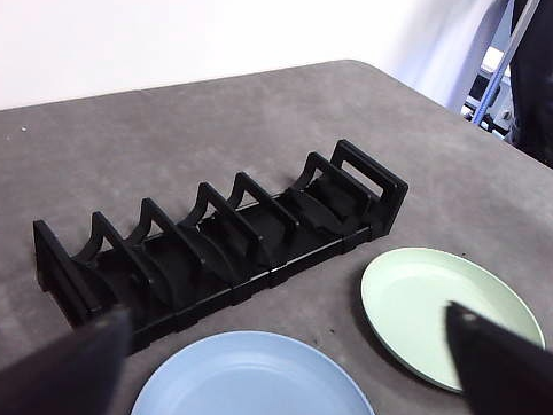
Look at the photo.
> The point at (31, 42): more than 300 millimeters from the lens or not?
yes
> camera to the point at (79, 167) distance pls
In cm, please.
I'd estimate 64.7 centimeters.
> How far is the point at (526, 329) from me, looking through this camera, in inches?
That's 22.0 inches.
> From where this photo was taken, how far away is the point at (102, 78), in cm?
Roughly 78.7 centimeters from the viewpoint.
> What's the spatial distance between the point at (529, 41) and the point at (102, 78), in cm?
Close to 116.9 centimeters.
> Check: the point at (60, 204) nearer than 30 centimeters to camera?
no
